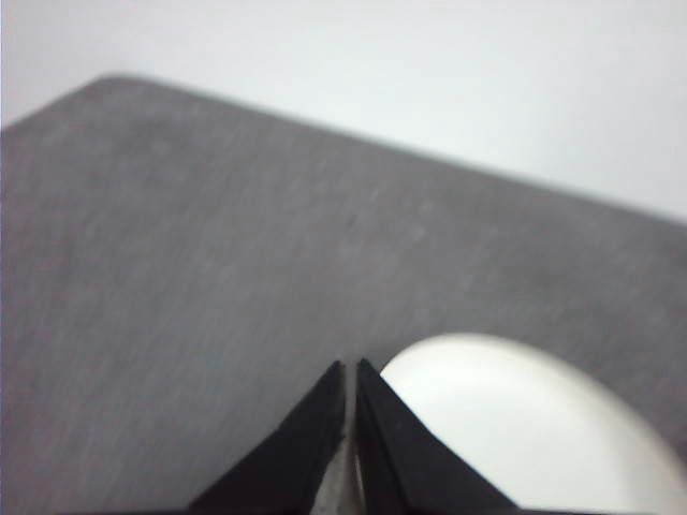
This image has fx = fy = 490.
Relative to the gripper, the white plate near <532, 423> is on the right.
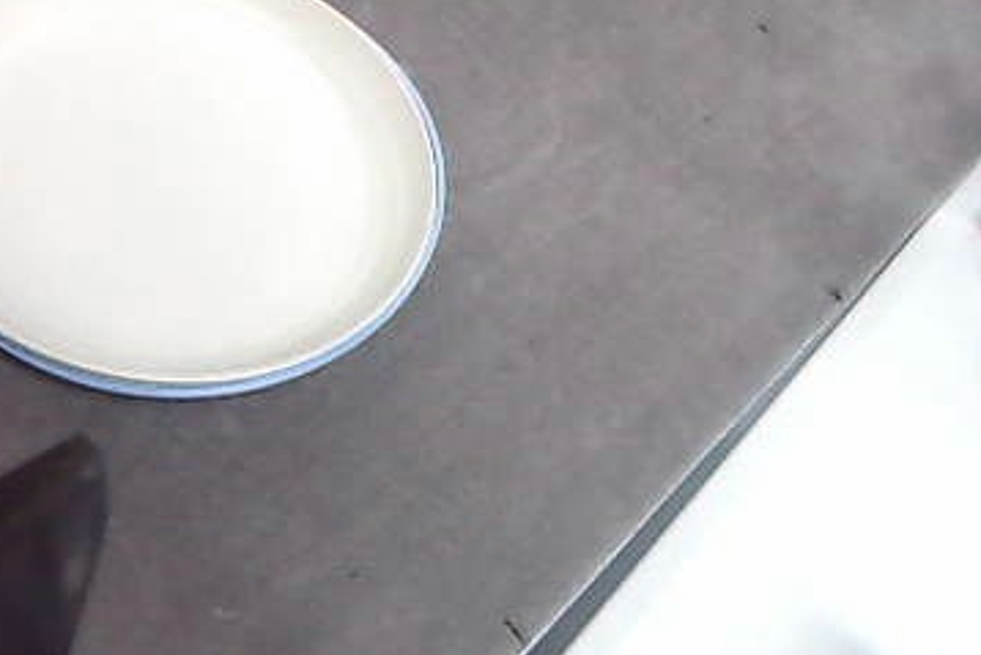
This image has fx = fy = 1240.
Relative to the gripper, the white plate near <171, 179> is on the left.
